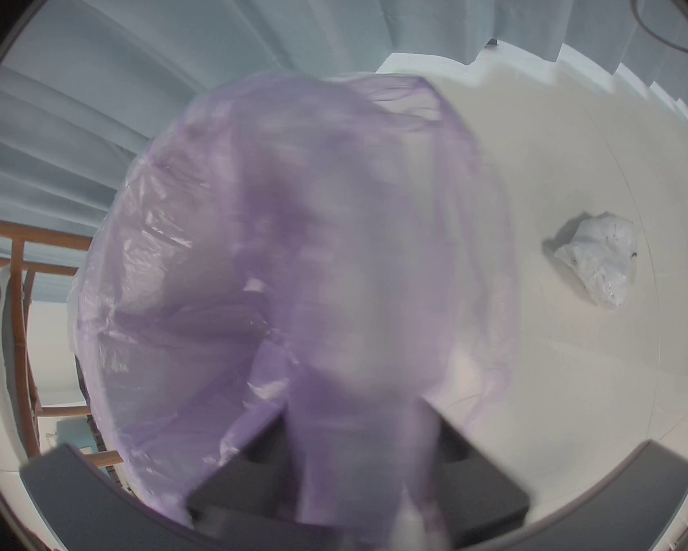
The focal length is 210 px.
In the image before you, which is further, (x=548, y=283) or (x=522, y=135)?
(x=522, y=135)

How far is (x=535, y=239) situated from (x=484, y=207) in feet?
0.258

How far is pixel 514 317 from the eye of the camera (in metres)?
0.204

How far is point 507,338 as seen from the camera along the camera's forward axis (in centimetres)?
20.5

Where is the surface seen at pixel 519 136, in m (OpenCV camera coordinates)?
(0.260, -0.212, 0.218)

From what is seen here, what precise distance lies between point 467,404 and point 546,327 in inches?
5.47

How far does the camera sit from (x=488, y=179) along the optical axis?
0.765 feet

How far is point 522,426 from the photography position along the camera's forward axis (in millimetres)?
177

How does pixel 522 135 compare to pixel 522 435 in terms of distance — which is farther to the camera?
pixel 522 135

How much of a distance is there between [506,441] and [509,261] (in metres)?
0.239

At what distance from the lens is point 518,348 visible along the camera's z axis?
19.7 centimetres

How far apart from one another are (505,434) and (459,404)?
8.4cm

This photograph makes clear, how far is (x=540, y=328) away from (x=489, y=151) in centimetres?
25.0

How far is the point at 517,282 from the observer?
0.208 meters

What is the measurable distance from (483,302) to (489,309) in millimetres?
13

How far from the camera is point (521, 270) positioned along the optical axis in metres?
0.207

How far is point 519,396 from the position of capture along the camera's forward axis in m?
0.187

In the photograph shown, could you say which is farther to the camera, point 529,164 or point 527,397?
point 529,164

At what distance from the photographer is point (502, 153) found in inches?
8.96

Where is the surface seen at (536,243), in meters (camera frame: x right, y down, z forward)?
(0.242, -0.042, 0.202)

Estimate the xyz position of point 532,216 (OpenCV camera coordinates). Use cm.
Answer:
(24.3, -7.8, 20.7)
